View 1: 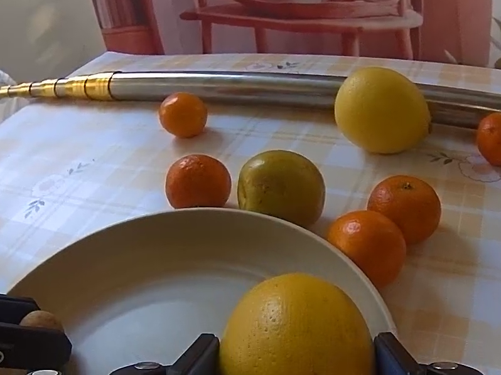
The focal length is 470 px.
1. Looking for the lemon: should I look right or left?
right
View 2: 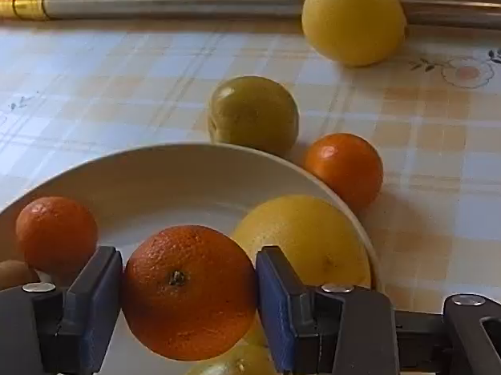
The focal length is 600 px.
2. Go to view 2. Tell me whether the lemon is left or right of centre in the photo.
right
